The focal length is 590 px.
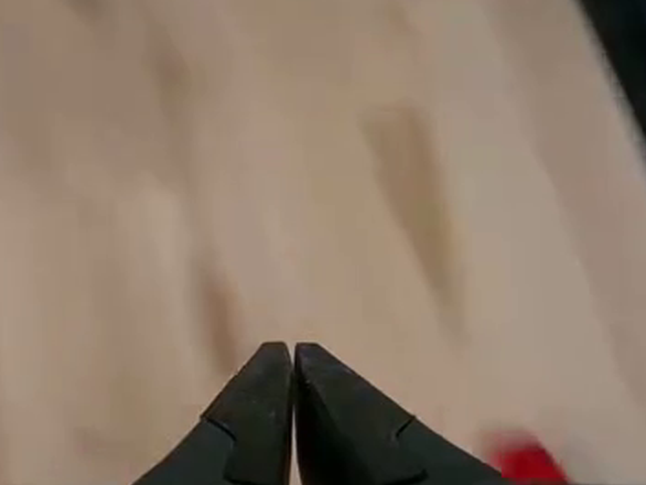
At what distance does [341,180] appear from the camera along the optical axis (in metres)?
0.277

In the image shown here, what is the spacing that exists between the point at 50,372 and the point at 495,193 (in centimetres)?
21.3

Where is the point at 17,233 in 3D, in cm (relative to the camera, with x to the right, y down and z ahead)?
(-13.1, -0.4, 24.0)

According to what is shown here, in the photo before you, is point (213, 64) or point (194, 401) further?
point (213, 64)

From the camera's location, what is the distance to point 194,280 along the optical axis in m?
0.248

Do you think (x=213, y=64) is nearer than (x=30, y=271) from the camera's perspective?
No

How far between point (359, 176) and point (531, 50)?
11.9 cm

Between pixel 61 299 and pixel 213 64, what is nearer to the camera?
pixel 61 299

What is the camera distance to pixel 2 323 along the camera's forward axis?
22.7 cm

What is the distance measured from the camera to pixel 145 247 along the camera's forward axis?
0.817 ft

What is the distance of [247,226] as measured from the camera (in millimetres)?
261

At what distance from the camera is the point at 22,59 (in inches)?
10.57

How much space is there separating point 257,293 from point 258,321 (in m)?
0.012

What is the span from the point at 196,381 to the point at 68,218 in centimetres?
9.0

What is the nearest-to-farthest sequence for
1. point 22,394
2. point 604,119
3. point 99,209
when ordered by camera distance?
1. point 22,394
2. point 99,209
3. point 604,119

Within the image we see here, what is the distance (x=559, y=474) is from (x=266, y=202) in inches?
6.51

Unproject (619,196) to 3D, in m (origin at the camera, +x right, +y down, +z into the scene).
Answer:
(0.138, -0.021, 0.301)

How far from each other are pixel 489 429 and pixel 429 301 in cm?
5.8

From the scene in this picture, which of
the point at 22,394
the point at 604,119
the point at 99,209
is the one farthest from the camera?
the point at 604,119

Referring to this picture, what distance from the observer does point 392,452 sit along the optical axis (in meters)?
0.066

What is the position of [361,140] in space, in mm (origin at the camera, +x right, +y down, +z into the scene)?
(17, -48, 287)

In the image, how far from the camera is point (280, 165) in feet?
0.900

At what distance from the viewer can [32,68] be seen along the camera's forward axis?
0.268 metres
